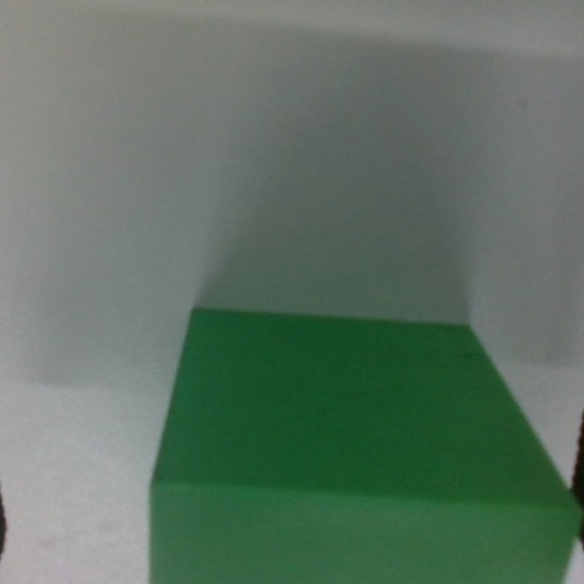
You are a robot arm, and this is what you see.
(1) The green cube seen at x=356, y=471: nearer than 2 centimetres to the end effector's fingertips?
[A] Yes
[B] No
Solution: B
